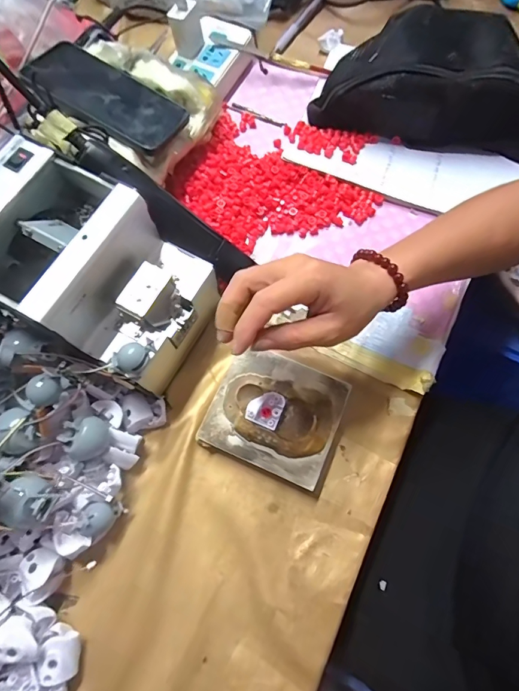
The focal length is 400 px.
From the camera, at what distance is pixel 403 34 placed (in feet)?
1.49

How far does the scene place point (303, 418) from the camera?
0.38m

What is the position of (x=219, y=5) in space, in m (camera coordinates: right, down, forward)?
(-0.059, -0.497, 0.573)

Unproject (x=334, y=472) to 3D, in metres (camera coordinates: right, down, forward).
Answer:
(0.071, 0.121, 0.382)

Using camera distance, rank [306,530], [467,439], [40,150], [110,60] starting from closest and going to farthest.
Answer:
[40,150] < [306,530] < [110,60] < [467,439]

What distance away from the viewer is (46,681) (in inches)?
12.28

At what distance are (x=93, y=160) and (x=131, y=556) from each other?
0.35 metres

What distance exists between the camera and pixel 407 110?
47.3 cm

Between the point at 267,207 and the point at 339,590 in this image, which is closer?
the point at 339,590

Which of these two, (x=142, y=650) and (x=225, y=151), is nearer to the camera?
(x=142, y=650)

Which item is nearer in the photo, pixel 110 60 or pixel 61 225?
pixel 61 225

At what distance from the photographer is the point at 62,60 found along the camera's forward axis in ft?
1.46

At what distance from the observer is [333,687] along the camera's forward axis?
20.58 inches

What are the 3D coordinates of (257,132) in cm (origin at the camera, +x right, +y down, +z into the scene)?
(-0.2, -28.4, 52.6)

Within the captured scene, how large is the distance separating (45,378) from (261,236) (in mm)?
276

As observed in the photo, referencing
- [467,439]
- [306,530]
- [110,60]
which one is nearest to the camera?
[306,530]

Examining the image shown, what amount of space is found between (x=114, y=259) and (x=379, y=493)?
31.9 cm

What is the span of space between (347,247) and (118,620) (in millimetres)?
431

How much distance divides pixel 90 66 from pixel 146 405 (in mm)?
391

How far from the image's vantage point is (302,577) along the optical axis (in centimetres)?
35.4

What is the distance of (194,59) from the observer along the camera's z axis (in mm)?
526

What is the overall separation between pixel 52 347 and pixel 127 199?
0.13 meters

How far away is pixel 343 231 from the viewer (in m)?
0.47
